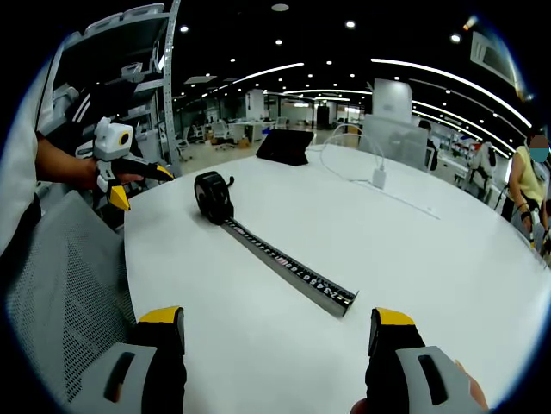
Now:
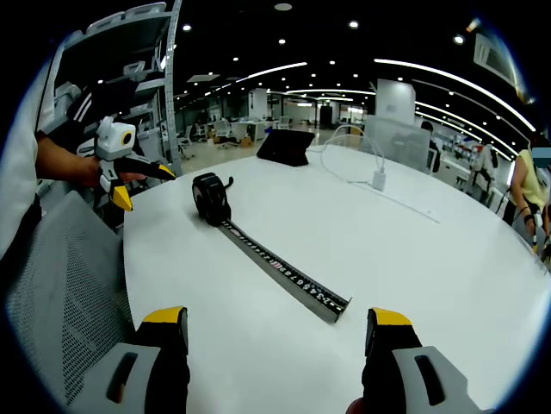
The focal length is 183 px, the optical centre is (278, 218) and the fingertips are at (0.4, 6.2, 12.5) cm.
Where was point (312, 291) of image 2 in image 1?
[319, 285]
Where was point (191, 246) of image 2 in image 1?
[193, 245]
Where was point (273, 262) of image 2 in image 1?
[278, 258]
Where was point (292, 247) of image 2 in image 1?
[296, 243]
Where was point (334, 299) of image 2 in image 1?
[341, 293]
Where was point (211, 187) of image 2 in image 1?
[214, 185]
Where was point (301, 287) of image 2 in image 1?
[308, 282]
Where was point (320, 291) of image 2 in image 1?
[327, 285]
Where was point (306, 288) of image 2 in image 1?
[313, 283]
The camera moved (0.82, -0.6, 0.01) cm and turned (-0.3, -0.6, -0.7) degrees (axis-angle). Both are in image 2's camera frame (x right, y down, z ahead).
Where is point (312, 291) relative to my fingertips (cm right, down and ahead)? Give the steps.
Same point in image 1: (319, 285)
Lens distortion: small
Without the rotation = (319, 285) rotated by (0.3, 0.6, 0.7) degrees = (320, 285)
Parallax in x = 320 − 312 = 8 px, too small to triangulate
Depth ≈ 19.0 cm
Right of the camera ≈ 3.8 cm
Down from the camera ≈ 8.0 cm
Offset = (right, down, depth) − fingertips = (3.8, 8.0, 19.0) − (0.4, 6.2, 12.5) = (3.4, 1.8, 6.5) cm
Would the fingertips close on that exact spot? no
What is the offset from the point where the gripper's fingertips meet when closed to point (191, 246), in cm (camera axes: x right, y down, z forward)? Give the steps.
Same point in image 1: (193, 245)
Lens distortion: small
Without the rotation = (193, 245) rotated by (0.3, 0.6, 0.7) degrees = (195, 243)
Parallax in x = 195 − 191 = 4 px, too small to triangulate
Depth ≈ 26.7 cm
Right of the camera ≈ -13.9 cm
Down from the camera ≈ 4.4 cm
Offset = (right, down, depth) − fingertips = (-13.9, 4.4, 26.7) − (0.4, 6.2, 12.5) = (-14.3, -1.8, 14.2) cm
Would the fingertips close on that exact spot? no
